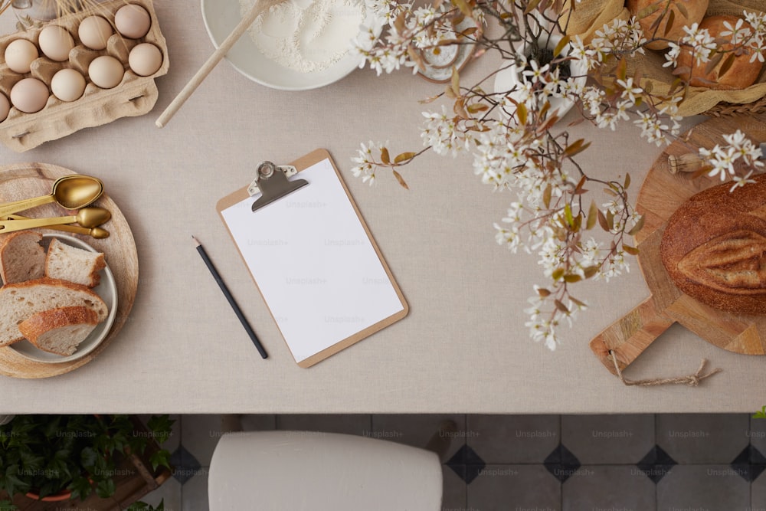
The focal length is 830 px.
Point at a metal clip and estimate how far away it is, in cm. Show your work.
Pixel: (273, 183)
Edges: (250, 194), (297, 171)
Apparent span = sqrt((297 - 250)^2 + (194 - 171)^2) = 52 px
True span: about 6.6 cm
Depth = focal length * true span / apparent span = 830 * 6.6 / 52 = 105.3 cm
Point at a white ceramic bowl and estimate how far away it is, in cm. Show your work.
Pixel: (97, 332)
Edges: (54, 362), (106, 264)
Apparent span = sqrt((106 - 54)^2 + (362 - 264)^2) = 111 px
True span: about 13.7 cm
Depth = focal length * true span / apparent span = 830 * 13.7 / 111 = 102.4 cm
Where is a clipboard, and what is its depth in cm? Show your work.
Pixel: (312, 257)
Edges: (263, 162), (357, 342)
Apparent span = sqrt((357 - 263)^2 + (342 - 162)^2) = 203 px
True span: about 25.5 cm
Depth = focal length * true span / apparent span = 830 * 25.5 / 203 = 104.3 cm
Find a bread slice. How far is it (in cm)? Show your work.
Pixel: (59, 329)
Edges: (22, 335), (98, 322)
Apparent span = sqrt((98 - 22)^2 + (335 - 322)^2) = 77 px
True span: about 9.2 cm
Depth = focal length * true span / apparent span = 830 * 9.2 / 77 = 99.2 cm
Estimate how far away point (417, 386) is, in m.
1.043
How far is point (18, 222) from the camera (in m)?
1.021
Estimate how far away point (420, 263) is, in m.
1.045
